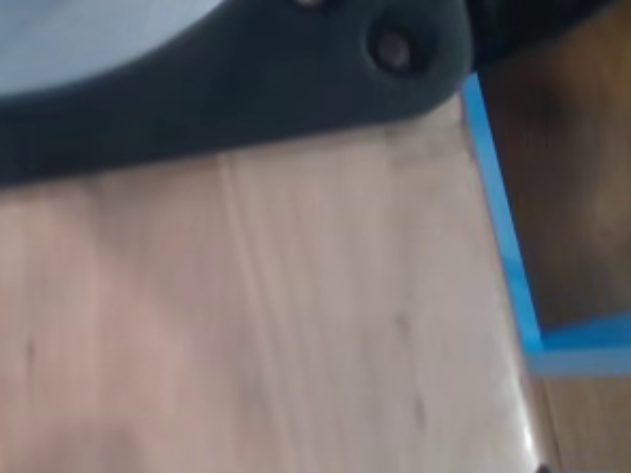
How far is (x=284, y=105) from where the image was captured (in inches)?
8.25

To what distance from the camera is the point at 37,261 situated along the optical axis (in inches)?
7.94

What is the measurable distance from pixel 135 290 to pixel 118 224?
0.036ft

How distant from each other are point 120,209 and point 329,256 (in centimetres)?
3.5

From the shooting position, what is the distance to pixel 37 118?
7.29 inches

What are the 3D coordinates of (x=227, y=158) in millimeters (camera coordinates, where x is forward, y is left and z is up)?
(210, 14, 13)

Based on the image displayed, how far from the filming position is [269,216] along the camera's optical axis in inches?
8.30

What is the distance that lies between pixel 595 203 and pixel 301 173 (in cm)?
81.9

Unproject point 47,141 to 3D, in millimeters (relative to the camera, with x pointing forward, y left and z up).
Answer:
(186, 39, 14)

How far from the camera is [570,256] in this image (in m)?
0.996

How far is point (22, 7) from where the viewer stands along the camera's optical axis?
0.161 metres

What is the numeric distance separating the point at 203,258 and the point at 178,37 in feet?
0.124

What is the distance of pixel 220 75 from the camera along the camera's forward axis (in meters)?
0.193

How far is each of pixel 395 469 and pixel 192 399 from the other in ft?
0.112

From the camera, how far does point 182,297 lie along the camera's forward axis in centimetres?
20.6

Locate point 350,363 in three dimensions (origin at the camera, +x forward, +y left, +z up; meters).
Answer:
(0.212, -0.006, -0.020)

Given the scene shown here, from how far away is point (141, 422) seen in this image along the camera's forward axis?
20.3cm
